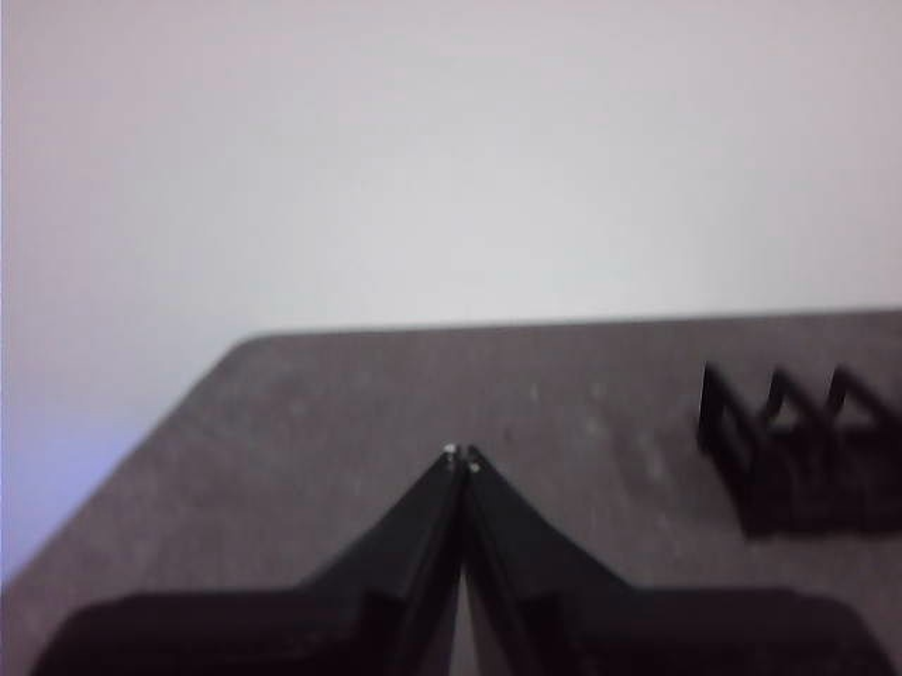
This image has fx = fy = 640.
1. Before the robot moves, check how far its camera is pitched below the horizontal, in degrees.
23
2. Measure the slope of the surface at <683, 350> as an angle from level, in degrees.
0
